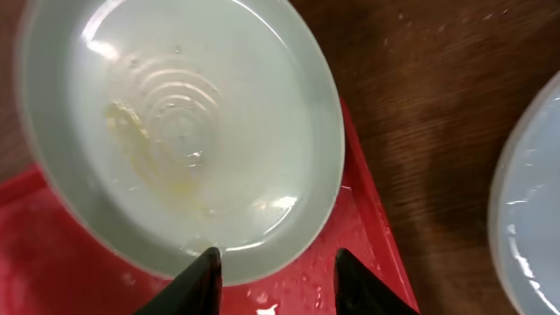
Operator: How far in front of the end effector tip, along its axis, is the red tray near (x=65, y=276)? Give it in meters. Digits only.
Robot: 0.112
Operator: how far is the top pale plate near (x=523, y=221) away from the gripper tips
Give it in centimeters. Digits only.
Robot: 12.9
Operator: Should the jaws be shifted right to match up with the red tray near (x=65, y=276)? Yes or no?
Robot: no
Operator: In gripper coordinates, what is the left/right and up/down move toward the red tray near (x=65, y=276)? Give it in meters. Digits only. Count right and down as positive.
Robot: -0.192, 0.133
